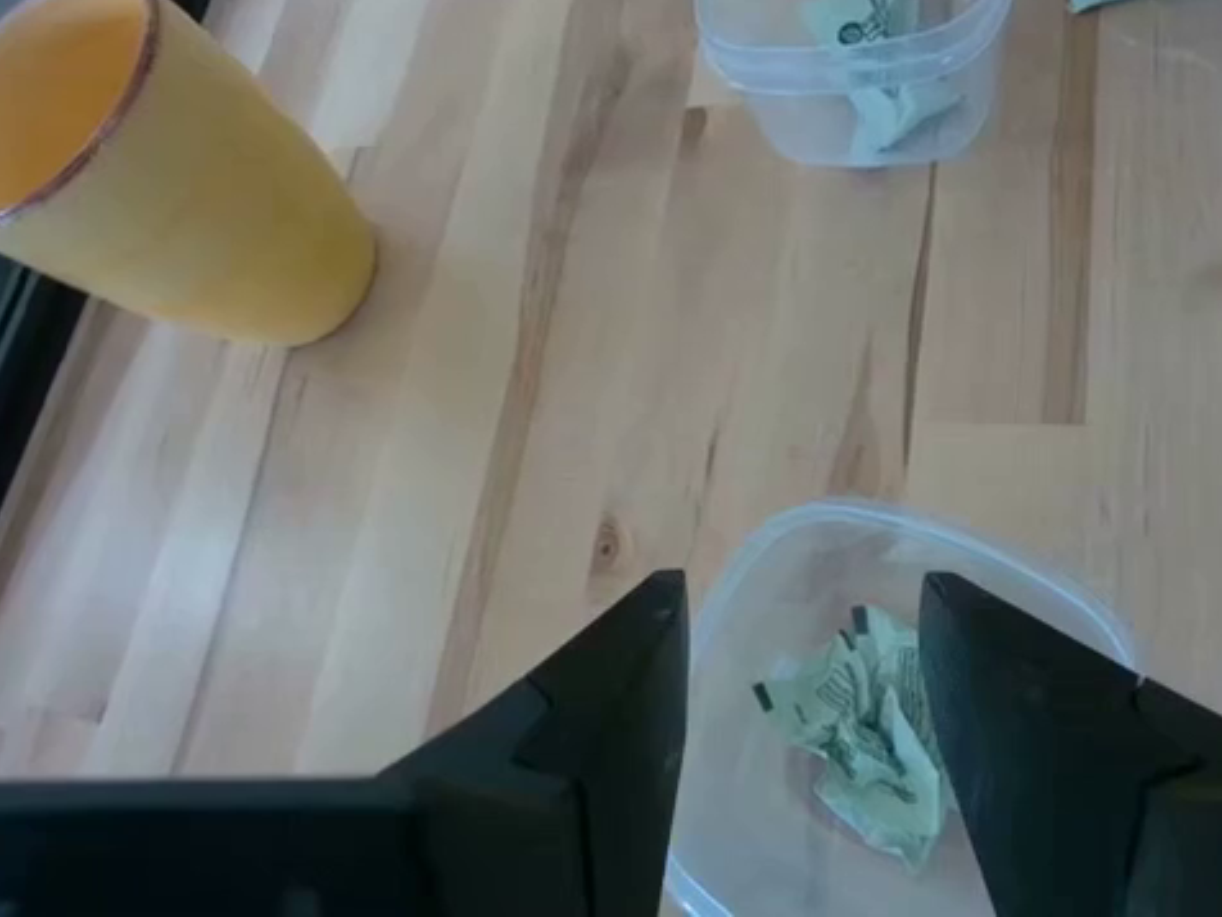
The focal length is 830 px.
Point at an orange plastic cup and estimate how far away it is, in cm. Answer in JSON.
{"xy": [121, 168], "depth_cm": 21.4}
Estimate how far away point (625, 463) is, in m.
0.249
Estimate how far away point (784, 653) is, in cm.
21.5
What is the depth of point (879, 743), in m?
0.192
